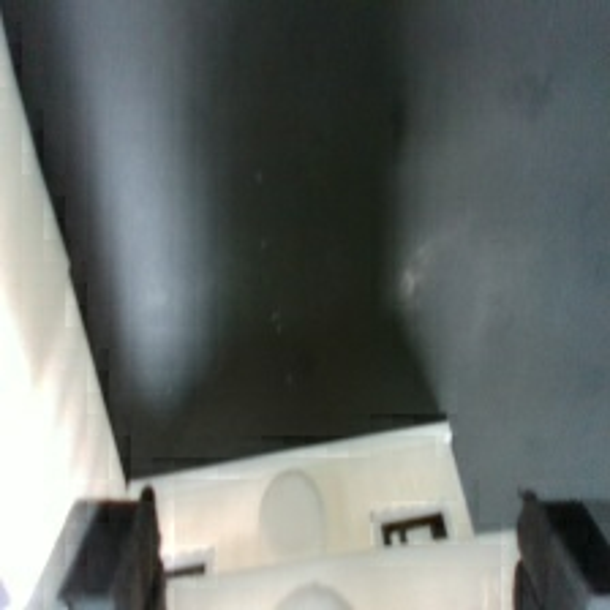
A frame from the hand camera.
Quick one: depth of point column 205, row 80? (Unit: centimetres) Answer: 10.6 cm.
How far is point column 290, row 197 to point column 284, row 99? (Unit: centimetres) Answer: 1.6 cm.
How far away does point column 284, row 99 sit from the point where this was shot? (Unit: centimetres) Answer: 10.9 cm.
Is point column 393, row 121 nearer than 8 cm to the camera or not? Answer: Nope.
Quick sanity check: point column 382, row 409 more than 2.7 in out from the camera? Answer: Yep.
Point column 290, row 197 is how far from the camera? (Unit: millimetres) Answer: 120 mm.
